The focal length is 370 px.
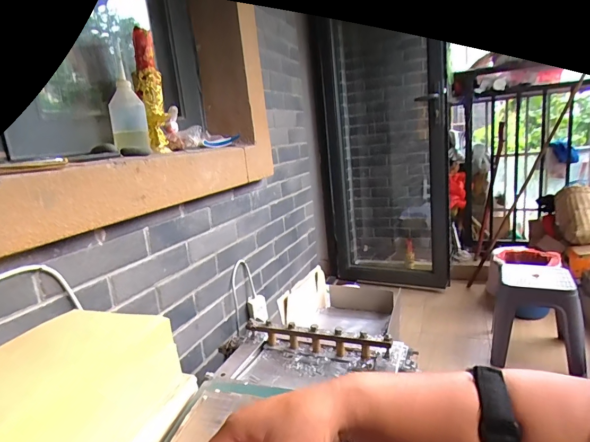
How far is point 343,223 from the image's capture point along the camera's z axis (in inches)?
113.28

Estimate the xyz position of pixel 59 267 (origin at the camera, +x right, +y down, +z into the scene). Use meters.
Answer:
(-0.386, 0.077, 0.613)

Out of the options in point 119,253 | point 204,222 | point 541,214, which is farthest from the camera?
point 541,214

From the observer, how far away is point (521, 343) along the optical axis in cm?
162.6

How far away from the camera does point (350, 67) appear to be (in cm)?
254.6

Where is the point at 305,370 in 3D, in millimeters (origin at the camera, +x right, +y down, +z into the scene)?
(20, 277, 693)

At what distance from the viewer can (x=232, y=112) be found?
1.186 m

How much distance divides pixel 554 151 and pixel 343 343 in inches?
82.30

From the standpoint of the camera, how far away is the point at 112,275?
72.3 centimetres

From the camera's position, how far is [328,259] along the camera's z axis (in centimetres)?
280.1

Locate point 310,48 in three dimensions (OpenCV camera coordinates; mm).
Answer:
(103, -1139, 2465)

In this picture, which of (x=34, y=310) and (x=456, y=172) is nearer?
(x=34, y=310)

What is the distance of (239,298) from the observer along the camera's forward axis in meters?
1.175

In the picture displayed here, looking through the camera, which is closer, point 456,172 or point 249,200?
point 249,200

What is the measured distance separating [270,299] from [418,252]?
173.5 centimetres

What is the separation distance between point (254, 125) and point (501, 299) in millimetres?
1152

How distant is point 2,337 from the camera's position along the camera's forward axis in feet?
1.776

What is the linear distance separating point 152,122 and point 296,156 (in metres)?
0.769

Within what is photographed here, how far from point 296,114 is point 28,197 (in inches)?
50.22

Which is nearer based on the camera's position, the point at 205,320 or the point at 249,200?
the point at 205,320

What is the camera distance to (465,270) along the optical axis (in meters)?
2.604

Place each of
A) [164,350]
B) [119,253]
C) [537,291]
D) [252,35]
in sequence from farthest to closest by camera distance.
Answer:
1. [537,291]
2. [252,35]
3. [119,253]
4. [164,350]

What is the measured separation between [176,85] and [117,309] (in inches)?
26.80
